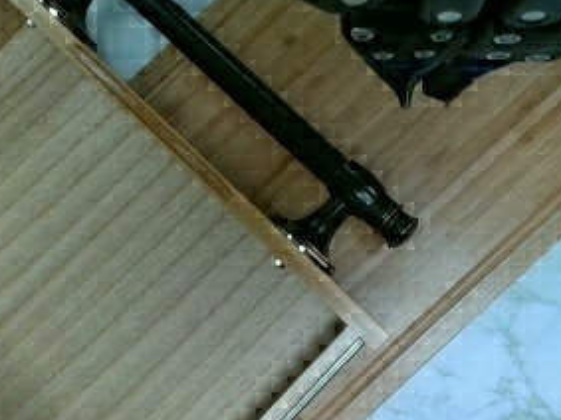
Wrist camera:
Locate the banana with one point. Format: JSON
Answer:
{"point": null}
